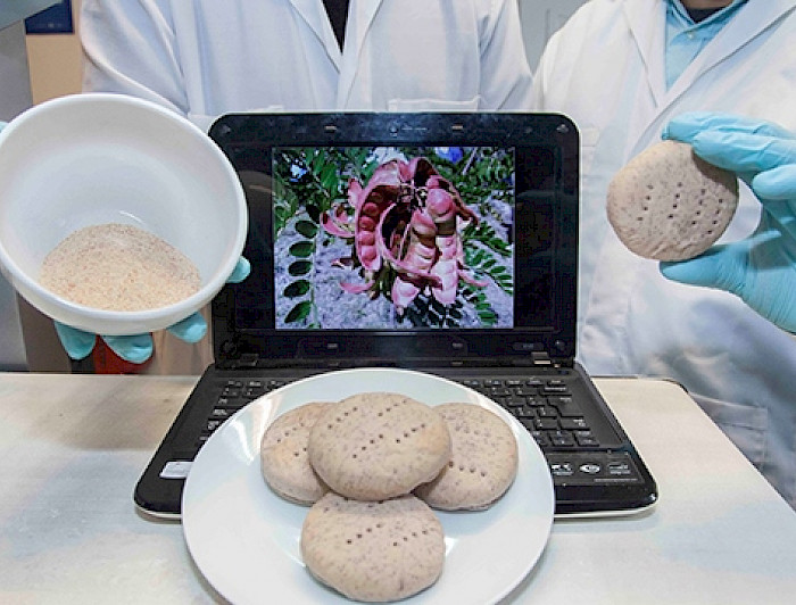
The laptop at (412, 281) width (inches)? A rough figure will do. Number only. 9
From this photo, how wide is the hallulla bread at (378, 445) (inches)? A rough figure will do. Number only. 3
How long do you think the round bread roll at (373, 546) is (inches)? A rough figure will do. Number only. 3
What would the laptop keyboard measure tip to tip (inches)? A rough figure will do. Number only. 9
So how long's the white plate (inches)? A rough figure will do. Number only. 8
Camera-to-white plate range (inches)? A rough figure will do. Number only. 23
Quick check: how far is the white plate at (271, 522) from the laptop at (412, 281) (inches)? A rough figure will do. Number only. 9
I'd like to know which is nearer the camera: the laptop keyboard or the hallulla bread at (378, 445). hallulla bread
